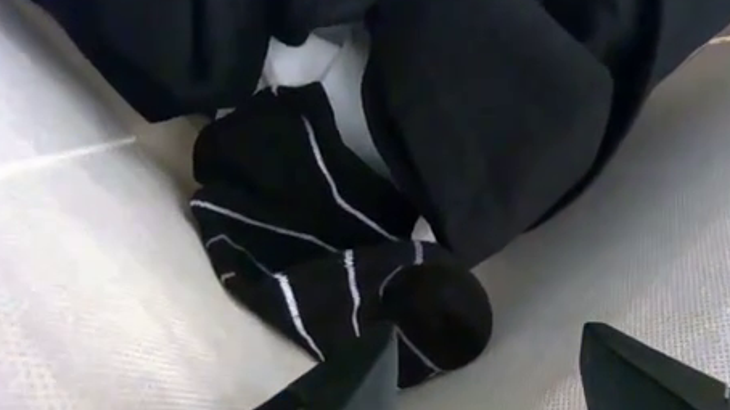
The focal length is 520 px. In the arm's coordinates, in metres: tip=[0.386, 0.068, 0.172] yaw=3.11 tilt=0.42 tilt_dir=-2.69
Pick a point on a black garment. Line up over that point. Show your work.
Black garment: at (523, 89)
Going straight down, the gripper lands at: (378, 276)
Error right in the image: about 0.049 m
Error up in the image: about 0.068 m
Image right, in the arm's axes = (cos(yaw), sin(yaw)) = (cos(3.11), sin(3.11)) = (-1.000, 0.032)
Image up, in the arm's axes = (-sin(yaw), cos(yaw)) = (-0.032, -1.000)
Move = error right * image right + error up * image up = 0.049 * (-1.000, 0.032) + 0.068 * (-0.032, -1.000) = (-0.051, -0.066) m
Goal = tip + move = (0.386, 0.068) + (-0.051, -0.066) = (0.335, 0.002) m
Length of the move = sqrt((-0.051)^2 + (-0.066)^2) = 0.083 m
Lined up before moving (within 0.02 m)? 0.083 >= 0.02, so no
